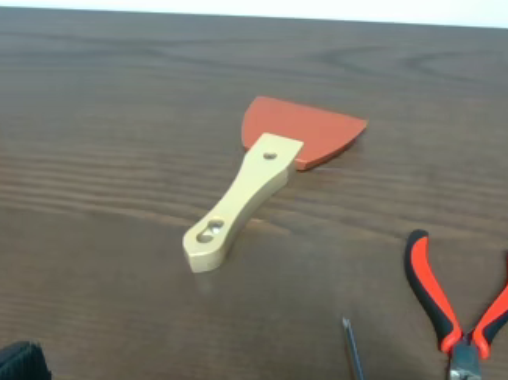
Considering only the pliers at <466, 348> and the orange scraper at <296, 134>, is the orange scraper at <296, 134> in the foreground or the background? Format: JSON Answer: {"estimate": "the background"}
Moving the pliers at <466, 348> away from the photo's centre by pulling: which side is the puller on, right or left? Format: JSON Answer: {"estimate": "right"}
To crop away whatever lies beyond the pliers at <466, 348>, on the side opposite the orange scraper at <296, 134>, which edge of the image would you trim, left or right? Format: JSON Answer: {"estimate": "right"}
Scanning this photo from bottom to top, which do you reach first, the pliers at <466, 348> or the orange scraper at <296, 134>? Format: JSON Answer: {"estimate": "the pliers"}
